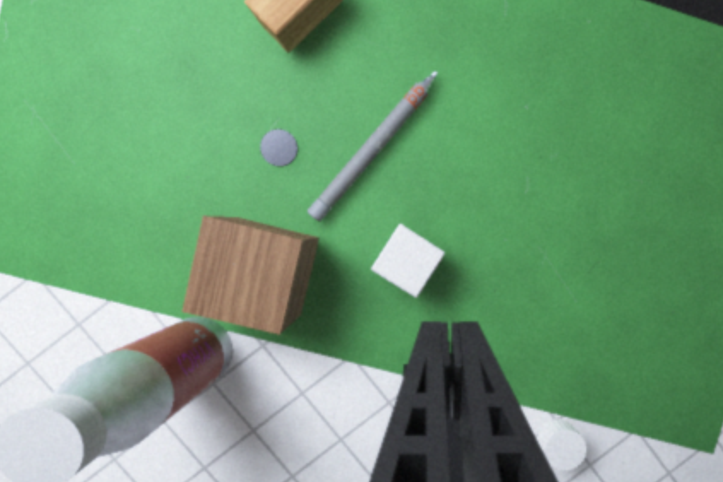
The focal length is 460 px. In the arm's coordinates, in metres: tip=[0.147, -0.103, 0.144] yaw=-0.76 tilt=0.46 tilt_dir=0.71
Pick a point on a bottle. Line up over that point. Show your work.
Bottle: at (111, 402)
Going straight down, the gripper lands at: (420, 277)
Offset right in the image ≈ -0.126 m
Offset up in the image ≈ -0.041 m
Image right, in the arm's axes = (cos(yaw), sin(yaw)) = (cos(-0.76), sin(-0.76)) = (0.725, -0.689)
Image up, in the arm's axes = (-sin(yaw), cos(yaw)) = (0.689, 0.725)
Move = offset right × image right + offset up × image up = -0.126 × (0.725, -0.689) + (-0.041) × (0.689, 0.725) = (-0.120, 0.057) m
New position = tip + move = (0.147, -0.103) + (-0.120, 0.057) = (0.027, -0.046) m
Length of the move = √((-0.120)² + 0.057²) = 0.133 m
Lined up before the move (within 0.02 m)? 0.133 ≥ 0.02, so no
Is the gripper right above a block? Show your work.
Block: at (407, 260)
Going straight down, the gripper lands at: (420, 277)
Offset right in the image ≈ -0.008 m
Offset up in the image ≈ 0.009 m
Image right, in the arm's axes = (cos(yaw), sin(yaw)) = (cos(-0.76), sin(-0.76)) = (0.725, -0.689)
Image up, in the arm's axes = (-sin(yaw), cos(yaw)) = (0.689, 0.725)
Move = offset right × image right + offset up × image up = -0.008 × (0.725, -0.689) + 0.009 × (0.689, 0.725) = (0.000, 0.012) m
New position = tip + move = (0.147, -0.103) + (0.000, 0.012) = (0.147, -0.091) m
Length of the move = √(0.000² + 0.012²) = 0.012 m
Lined up (within 0.02 m)? 0.012 < 0.02, so yes
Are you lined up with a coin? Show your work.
Coin: at (279, 147)
Going straight down, the gripper lands at: (420, 277)
Offset right in the image ≈ -0.086 m
Offset up in the image ≈ 0.076 m
Image right, in the arm's axes = (cos(yaw), sin(yaw)) = (cos(-0.76), sin(-0.76)) = (0.725, -0.689)
Image up, in the arm's axes = (-sin(yaw), cos(yaw)) = (0.689, 0.725)
Move = offset right × image right + offset up × image up = -0.086 × (0.725, -0.689) + 0.076 × (0.689, 0.725) = (-0.010, 0.114) m
New position = tip + move = (0.147, -0.103) + (-0.010, 0.114) = (0.137, 0.011) m
Length of the move = √((-0.010)² + 0.114²) = 0.114 m
Lined up (within 0.02 m)? 0.114 ≥ 0.02, so no
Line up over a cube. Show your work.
Cube: at (250, 274)
Going straight down, the gripper lands at: (420, 277)
Offset right in the image ≈ -0.089 m
Offset up in the image ≈ 0.004 m
Image right, in the arm's axes = (cos(yaw), sin(yaw)) = (cos(-0.76), sin(-0.76)) = (0.725, -0.689)
Image up, in the arm's axes = (-sin(yaw), cos(yaw)) = (0.689, 0.725)
Move = offset right × image right + offset up × image up = -0.089 × (0.725, -0.689) + 0.004 × (0.689, 0.725) = (-0.062, 0.064) m
New position = tip + move = (0.147, -0.103) + (-0.062, 0.064) = (0.085, -0.039) m
Length of the move = √((-0.062)² + 0.064²) = 0.089 m
Lined up before the move (within 0.02 m)? 0.089 ≥ 0.02, so no
